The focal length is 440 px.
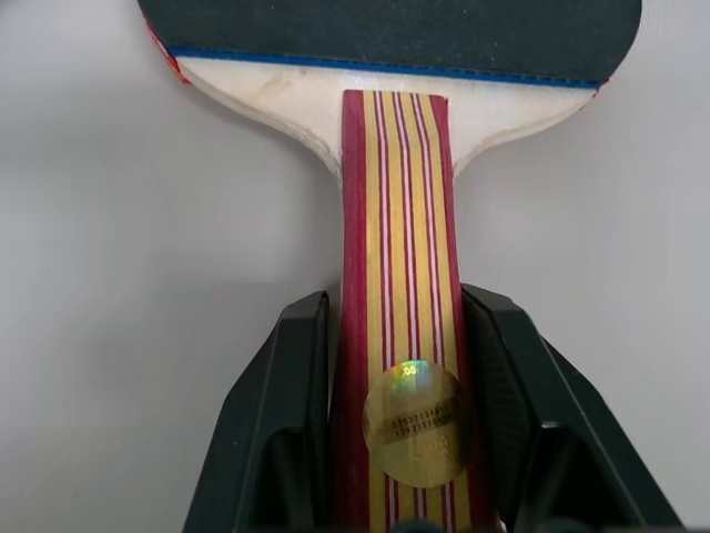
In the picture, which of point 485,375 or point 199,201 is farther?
point 199,201

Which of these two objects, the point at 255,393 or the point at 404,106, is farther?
the point at 404,106

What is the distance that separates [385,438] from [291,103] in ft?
0.252

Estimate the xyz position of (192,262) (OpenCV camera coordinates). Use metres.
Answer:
(-0.040, -0.001, 0.111)

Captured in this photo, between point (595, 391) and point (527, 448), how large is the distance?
0.013m

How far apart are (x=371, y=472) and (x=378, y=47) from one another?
9.7 centimetres

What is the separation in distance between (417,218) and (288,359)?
0.039 m

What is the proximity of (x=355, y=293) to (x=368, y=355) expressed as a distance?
12 mm

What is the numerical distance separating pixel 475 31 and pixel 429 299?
7.8 centimetres

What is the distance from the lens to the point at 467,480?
0.071 metres

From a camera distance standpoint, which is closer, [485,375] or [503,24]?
[485,375]

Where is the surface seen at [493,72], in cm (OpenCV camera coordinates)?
(3.7, -5.0, 11.2)

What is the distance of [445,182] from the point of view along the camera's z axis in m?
0.093

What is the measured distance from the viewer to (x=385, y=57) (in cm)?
10.9

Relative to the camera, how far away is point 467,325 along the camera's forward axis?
0.269 feet

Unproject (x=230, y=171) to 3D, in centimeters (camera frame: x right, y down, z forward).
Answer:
(-3.3, -2.6, 11.9)

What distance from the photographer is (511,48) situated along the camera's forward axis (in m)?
0.114

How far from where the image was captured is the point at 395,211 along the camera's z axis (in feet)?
0.286

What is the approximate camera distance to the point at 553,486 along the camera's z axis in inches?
2.42

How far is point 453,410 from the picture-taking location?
0.245ft

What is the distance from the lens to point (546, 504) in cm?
6.2
